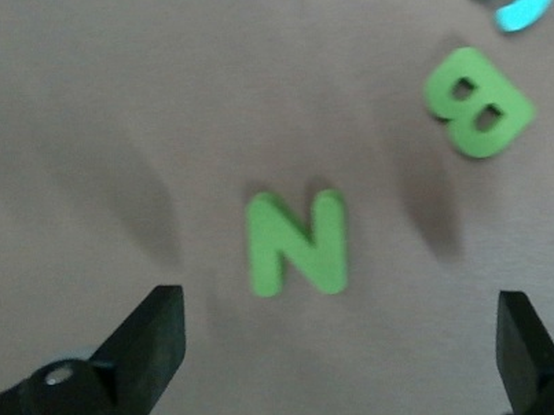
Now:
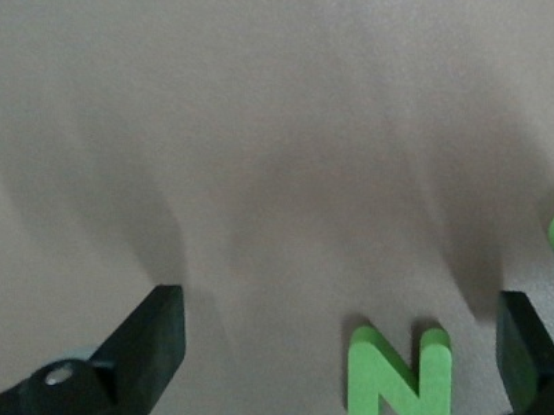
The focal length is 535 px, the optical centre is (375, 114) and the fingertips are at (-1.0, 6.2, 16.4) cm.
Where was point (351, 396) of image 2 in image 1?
[253, 253]
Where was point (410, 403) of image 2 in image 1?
[308, 254]
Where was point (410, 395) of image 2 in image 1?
[307, 247]
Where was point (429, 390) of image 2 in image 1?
[324, 241]
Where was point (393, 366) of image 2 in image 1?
[290, 222]
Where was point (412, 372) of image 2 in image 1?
[308, 227]
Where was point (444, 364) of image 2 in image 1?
[336, 217]
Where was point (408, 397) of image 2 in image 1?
[306, 249]
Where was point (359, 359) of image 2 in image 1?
[257, 217]
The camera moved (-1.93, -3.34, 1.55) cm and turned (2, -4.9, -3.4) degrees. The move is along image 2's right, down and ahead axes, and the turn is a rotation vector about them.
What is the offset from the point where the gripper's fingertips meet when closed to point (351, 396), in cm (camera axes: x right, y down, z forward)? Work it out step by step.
In image 1: (253, 253)
Lens distortion: small
With the camera's turn undone = (253, 253) rotated by (-2, 4.9, 3.4) degrees = (291, 265)
Shift in y = 265 - 396 = -131 px
Pixels from centre = 265 - 114 = 151 px
Depth = (focal length * move down - pixels from centre * move ahead) / shift = (535 * (-3.34) - 151 * 1.55) / (-131) = (-1786.9 - 234.05) / (-131) = -2020.95 / (-131) = 15.4 cm
Right of the camera = (x - centre x) * depth / focal length = (351 - 375) * 15.4 / 535 = -0.7 cm
Down from the camera = (y - centre y) * depth / focal length = (396 - 114) * 15.4 / 535 = 8.1 cm
From the fingertips = (right, down, depth) - fingertips = (-0.7, 8.1, 15.4) - (-1.0, 6.2, 16.4) = (0.3, 1.9, -1.0) cm
If I closed now, would that point be between the fingertips? no
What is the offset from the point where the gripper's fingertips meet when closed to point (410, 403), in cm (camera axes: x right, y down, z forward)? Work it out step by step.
In image 1: (308, 254)
Lens distortion: small
With the camera's turn undone = (308, 254) rotated by (-2, 4.9, 3.4) degrees = (345, 270)
Shift in y = 270 - 403 = -133 px
Pixels from centre = 270 - 114 = 156 px
Depth = (focal length * move down - pixels from centre * move ahead) / shift = (535 * (-3.34) - 156 * 1.55) / (-133) = (-1786.9 - 241.8) / (-133) = -2028.7 / (-133) = 15.3 cm
Right of the camera = (x - centre x) * depth / focal length = (410 - 375) * 15.3 / 535 = 1.0 cm
Down from the camera = (y - centre y) * depth / focal length = (403 - 114) * 15.3 / 535 = 8.3 cm
From the fingertips = (right, down, depth) - fingertips = (1.0, 8.3, 15.3) - (-1.0, 6.2, 16.4) = (2.0, 2.1, -1.1) cm
If I closed now, would that point be between the fingertips? no
